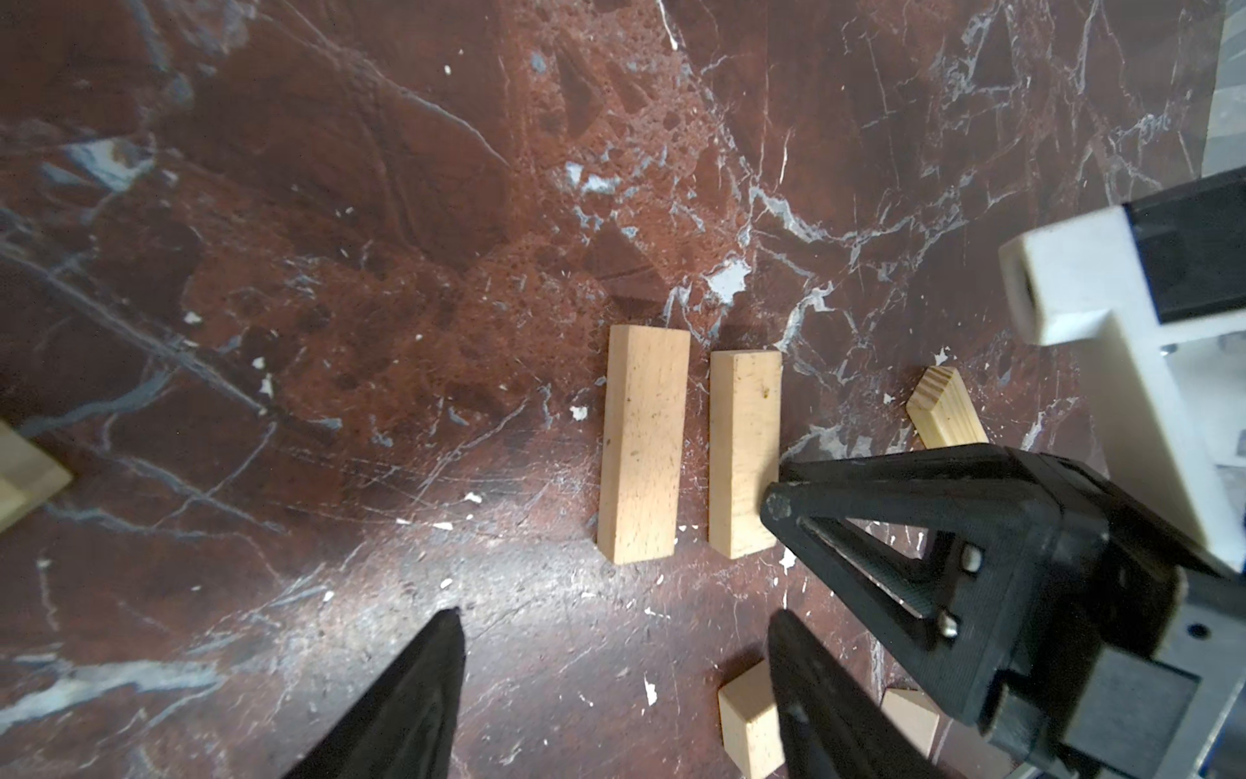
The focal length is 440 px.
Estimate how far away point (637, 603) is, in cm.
17.0
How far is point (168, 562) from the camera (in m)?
0.107
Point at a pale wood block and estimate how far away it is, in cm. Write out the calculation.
Pixel: (941, 412)
Endpoints: (913, 424), (970, 399)
Size in the image = sqrt((970 - 913)**2 + (424 - 399)**2) = 62 px
Actual size ~ 3.5 cm
Depth = focal length * actual size / size in the image = 440 * 3.5 / 62 = 24.8 cm
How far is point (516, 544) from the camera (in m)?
0.146
